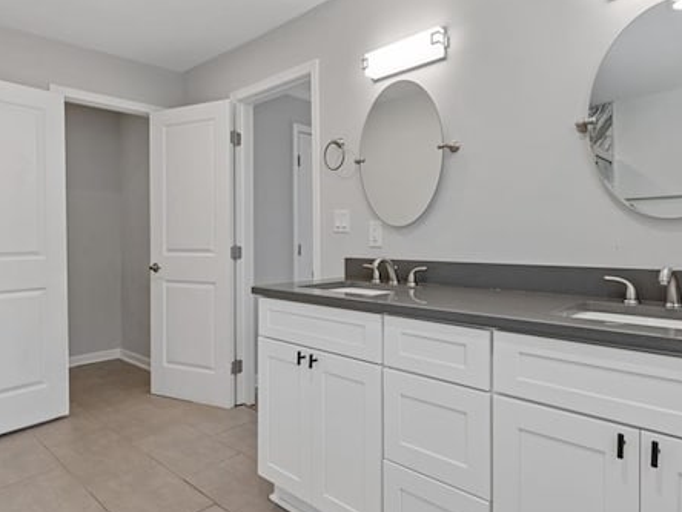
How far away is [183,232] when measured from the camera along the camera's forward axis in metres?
3.42

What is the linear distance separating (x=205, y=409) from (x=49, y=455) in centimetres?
86

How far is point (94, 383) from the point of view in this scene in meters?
3.89

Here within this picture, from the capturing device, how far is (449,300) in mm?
1538

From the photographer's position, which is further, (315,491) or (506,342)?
(315,491)

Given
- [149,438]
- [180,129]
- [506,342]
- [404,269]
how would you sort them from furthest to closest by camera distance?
[180,129]
[149,438]
[404,269]
[506,342]

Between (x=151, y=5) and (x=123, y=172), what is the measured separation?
87.1 inches

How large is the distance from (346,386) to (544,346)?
2.44 feet

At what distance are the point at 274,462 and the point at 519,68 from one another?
1.86 meters

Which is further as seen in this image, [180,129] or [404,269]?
[180,129]

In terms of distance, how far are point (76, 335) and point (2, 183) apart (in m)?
1.93

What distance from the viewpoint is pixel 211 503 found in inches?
81.0

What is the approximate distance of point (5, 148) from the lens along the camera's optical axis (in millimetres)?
2913

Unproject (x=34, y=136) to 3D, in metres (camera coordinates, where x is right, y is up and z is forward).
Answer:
(-1.85, 0.74, 3.03)

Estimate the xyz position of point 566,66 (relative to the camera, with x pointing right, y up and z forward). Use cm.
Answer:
(83, 69, 159)

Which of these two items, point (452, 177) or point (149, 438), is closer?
point (452, 177)

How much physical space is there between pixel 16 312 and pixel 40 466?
97cm

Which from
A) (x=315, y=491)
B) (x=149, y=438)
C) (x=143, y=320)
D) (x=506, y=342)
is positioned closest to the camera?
(x=506, y=342)

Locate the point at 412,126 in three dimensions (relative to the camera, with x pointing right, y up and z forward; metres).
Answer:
(0.35, 0.61, 2.14)

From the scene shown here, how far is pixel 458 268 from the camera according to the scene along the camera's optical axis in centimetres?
195

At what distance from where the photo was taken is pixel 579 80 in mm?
1557

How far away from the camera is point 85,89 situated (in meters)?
3.32

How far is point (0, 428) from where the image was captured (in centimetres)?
293
